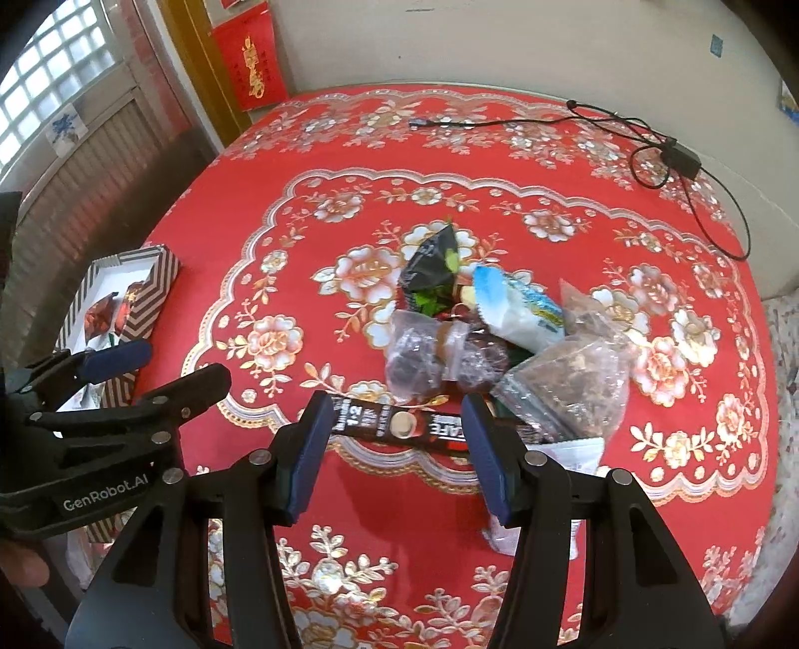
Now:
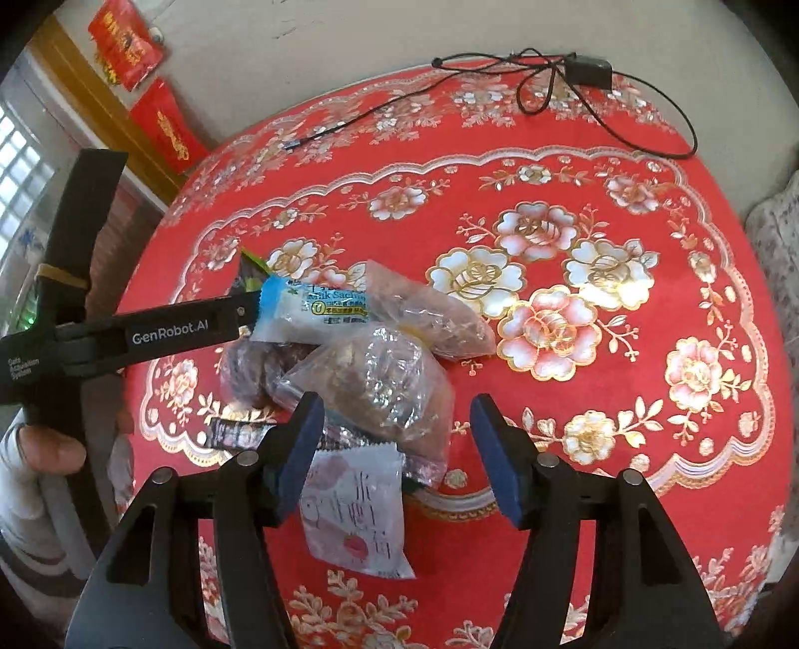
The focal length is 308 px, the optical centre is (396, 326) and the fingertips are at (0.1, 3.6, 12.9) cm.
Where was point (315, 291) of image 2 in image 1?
[529, 291]
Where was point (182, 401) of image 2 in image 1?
[272, 365]
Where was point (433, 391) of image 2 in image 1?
[625, 402]
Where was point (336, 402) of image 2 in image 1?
[558, 400]
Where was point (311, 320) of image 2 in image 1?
[530, 318]
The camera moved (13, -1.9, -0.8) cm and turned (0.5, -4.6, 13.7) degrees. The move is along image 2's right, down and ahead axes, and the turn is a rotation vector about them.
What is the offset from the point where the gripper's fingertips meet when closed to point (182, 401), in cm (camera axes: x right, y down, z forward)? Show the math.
In image 1: (272, 365)
Lens distortion: too large to triangulate
Depth by eye ≈ 22.5 cm
Right of the camera ≈ -19.4 cm
Down from the camera ≈ 6.8 cm
From the fingertips = (right, down, depth) − fingertips = (-19.4, 6.8, 22.5) − (0.1, 3.6, 12.9) = (-19.5, 3.2, 9.6) cm
If I closed now, would that point be between the fingertips? no
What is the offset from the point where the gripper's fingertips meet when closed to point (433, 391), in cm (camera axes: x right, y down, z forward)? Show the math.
In image 1: (625, 402)
Lens distortion: too large to triangulate
Depth by eye ≈ 13.1 cm
Right of the camera = (x − centre x) × depth / focal length = (433 − 396) × 13.1 / 308 = 1.6 cm
Down from the camera = (y − centre y) × depth / focal length = (391 − 326) × 13.1 / 308 = 2.8 cm
From the fingertips = (right, down, depth) − fingertips = (1.6, 2.8, 13.1) − (0.1, 3.6, 12.9) = (1.5, -0.8, 0.2) cm
If I closed now, would that point be between the fingertips? yes
